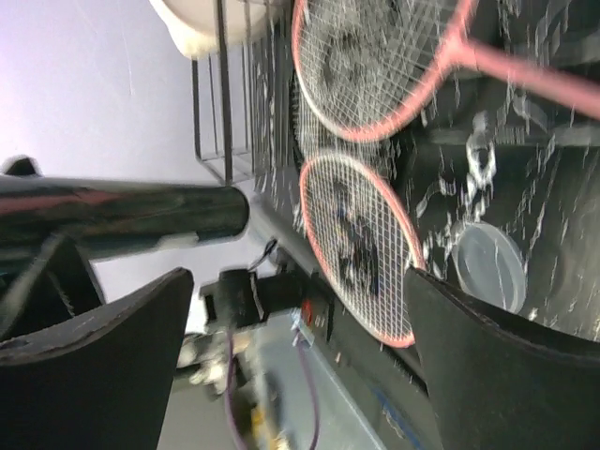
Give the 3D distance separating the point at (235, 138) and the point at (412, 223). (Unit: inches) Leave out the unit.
20
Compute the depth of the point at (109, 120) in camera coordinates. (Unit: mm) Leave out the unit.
633
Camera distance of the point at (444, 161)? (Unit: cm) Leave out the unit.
27
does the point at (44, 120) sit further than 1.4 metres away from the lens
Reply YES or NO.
NO
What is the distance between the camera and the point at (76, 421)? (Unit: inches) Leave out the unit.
3
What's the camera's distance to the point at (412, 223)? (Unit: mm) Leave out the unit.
317
